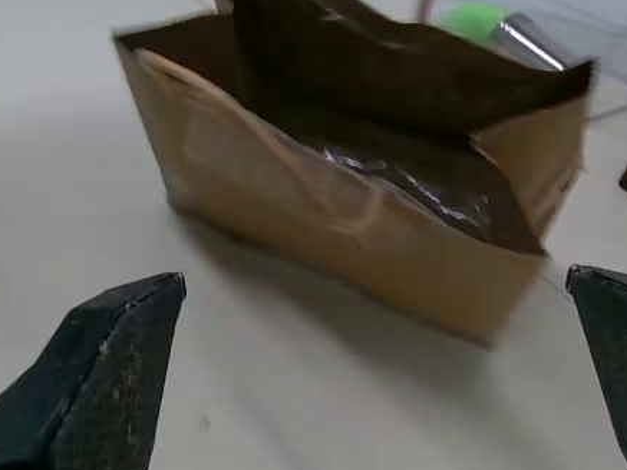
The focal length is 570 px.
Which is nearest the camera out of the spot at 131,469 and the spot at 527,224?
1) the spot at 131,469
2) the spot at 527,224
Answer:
1
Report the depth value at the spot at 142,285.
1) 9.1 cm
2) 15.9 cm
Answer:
1
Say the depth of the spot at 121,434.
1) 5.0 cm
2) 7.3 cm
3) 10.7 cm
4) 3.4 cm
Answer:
2
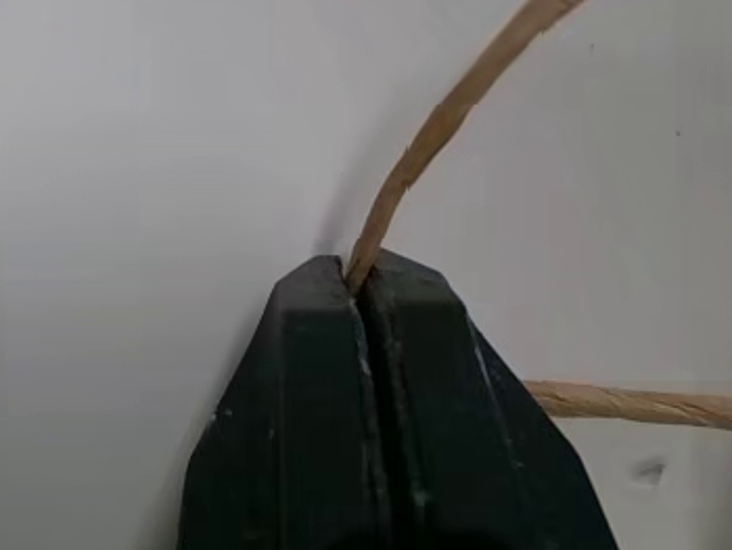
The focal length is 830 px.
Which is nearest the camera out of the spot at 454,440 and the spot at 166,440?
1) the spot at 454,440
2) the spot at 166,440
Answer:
1
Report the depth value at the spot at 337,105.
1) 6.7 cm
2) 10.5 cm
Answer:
2
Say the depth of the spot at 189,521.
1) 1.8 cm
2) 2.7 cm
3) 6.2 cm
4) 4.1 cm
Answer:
3
